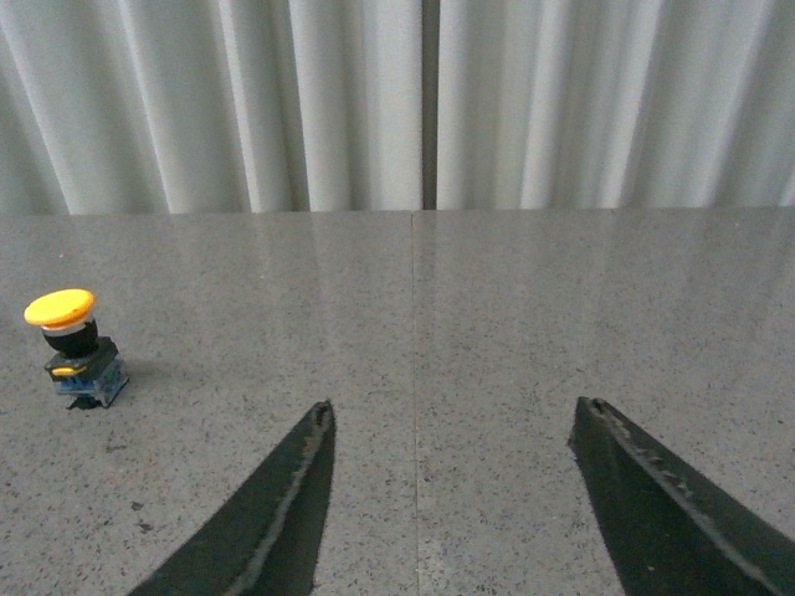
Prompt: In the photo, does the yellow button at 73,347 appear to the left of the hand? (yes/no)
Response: Yes.

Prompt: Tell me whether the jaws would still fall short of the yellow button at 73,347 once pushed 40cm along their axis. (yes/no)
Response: No.

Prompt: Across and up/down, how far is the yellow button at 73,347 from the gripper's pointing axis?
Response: Left: 21.4cm, down: 11.0cm.

